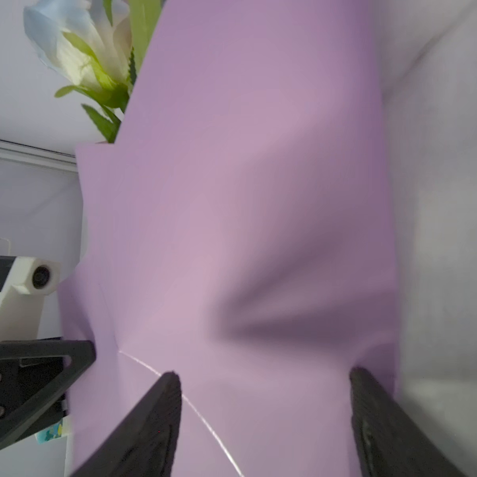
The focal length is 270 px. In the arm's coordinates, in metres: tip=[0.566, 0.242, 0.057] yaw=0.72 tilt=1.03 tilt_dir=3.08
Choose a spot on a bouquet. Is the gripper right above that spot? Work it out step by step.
Bouquet: pixel (90, 37)
Spot straight below the gripper: (290, 373)
Error right in the picture ≈ -0.078 m
Error up in the picture ≈ 0.156 m
Picture right, in the arm's axes = (cos(yaw), sin(yaw)) = (cos(0.72), sin(0.72)) = (0.752, 0.659)
Picture up, in the arm's axes = (-sin(yaw), cos(yaw)) = (-0.659, 0.752)
Move = error right × picture right + error up × picture up = -0.078 × (0.752, 0.659) + 0.156 × (-0.659, 0.752) = (-0.161, 0.066) m
Goal = tip + move = (0.566, 0.242) + (-0.161, 0.066) = (0.405, 0.308) m
Length of the move = √((-0.161)² + 0.066²) = 0.174 m
Lined up (within 0.02 m)? 0.174 ≥ 0.02, so no
